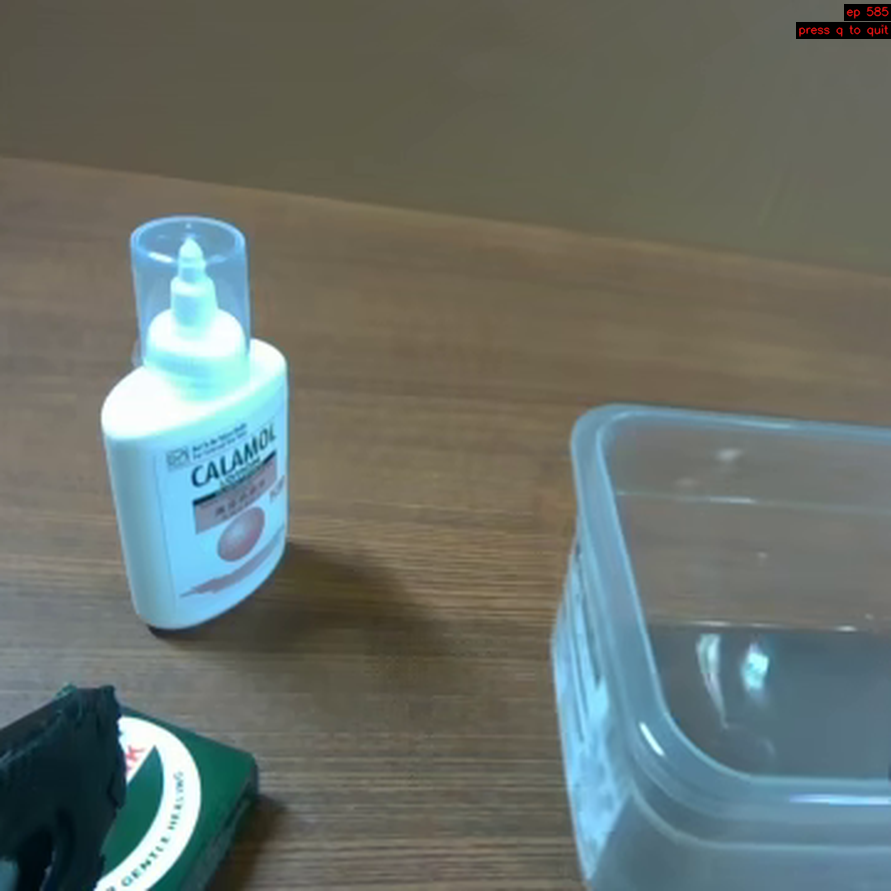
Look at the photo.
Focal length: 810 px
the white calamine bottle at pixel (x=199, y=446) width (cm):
5.6
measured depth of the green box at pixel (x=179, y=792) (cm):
21.1
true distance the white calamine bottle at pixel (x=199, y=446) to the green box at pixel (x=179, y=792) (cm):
9.4
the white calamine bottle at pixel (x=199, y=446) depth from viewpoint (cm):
23.3
